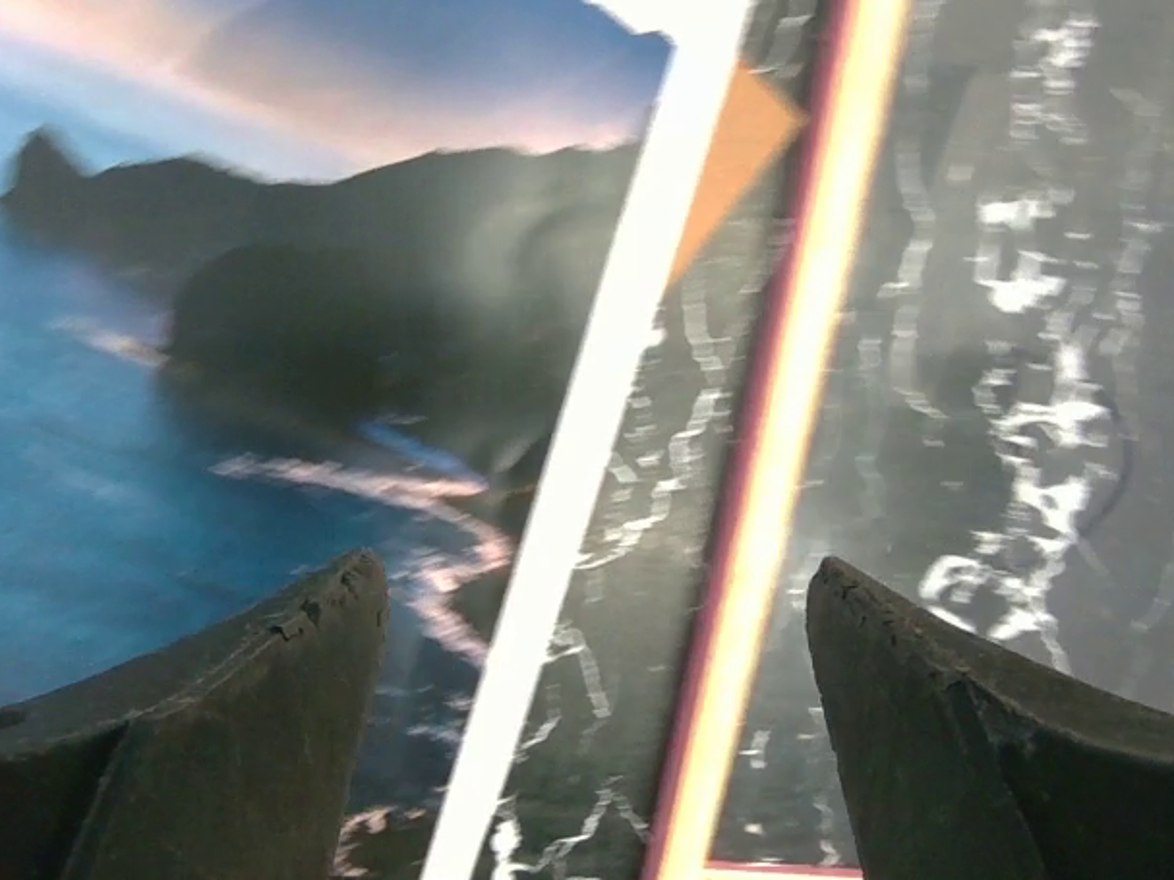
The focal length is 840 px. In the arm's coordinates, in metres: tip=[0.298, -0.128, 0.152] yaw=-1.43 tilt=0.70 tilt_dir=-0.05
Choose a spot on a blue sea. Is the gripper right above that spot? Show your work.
Blue sea: at (39, 527)
Going straight down, the gripper lands at: (538, 449)
Gap right in the image ≈ -0.159 m
Gap up in the image ≈ -0.021 m
Image right, in the arm's axes = (cos(yaw), sin(yaw)) = (cos(-1.43), sin(-1.43)) = (0.140, -0.990)
Image up, in the arm's axes = (-sin(yaw), cos(yaw)) = (0.990, 0.140)
Move = gap right × image right + gap up × image up = -0.159 × (0.140, -0.990) + (-0.021) × (0.990, 0.140) = (-0.043, 0.154) m
Goal = tip + move = (0.298, -0.128) + (-0.043, 0.154) = (0.255, 0.026) m
Length of the move = √((-0.043)² + 0.154²) = 0.160 m
Lined up (within 0.02 m)? 0.160 ≥ 0.02, so no
